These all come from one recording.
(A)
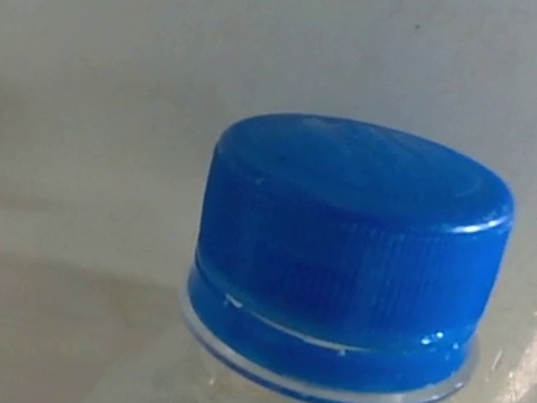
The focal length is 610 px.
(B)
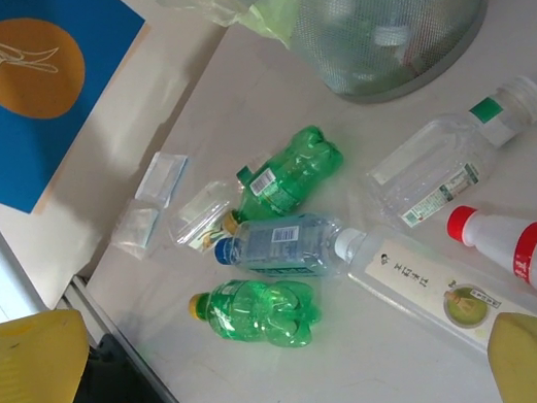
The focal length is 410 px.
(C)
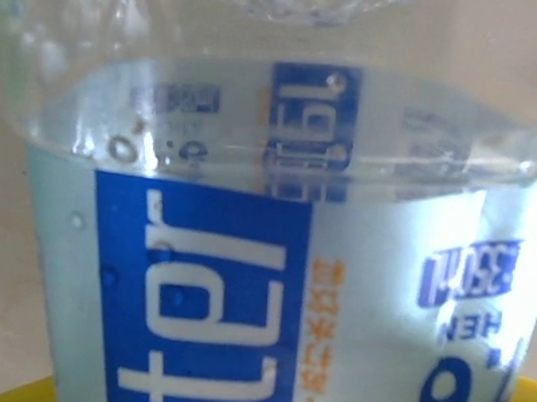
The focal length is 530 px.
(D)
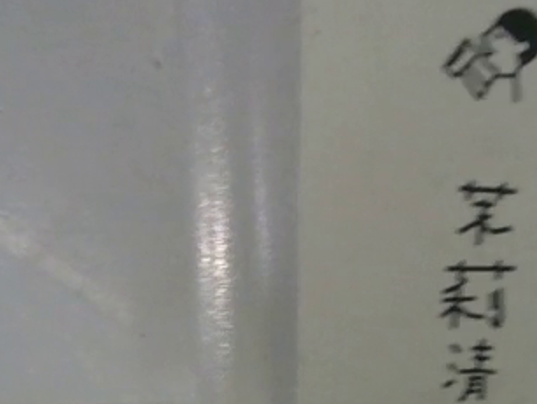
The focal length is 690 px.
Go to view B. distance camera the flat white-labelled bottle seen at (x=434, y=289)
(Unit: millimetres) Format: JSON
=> {"estimate_mm": 285}
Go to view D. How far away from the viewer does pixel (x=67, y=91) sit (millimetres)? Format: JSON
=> {"estimate_mm": 123}
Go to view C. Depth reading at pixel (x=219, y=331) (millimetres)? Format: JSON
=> {"estimate_mm": 51}
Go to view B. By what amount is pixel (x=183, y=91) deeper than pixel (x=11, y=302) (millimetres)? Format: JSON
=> {"estimate_mm": 441}
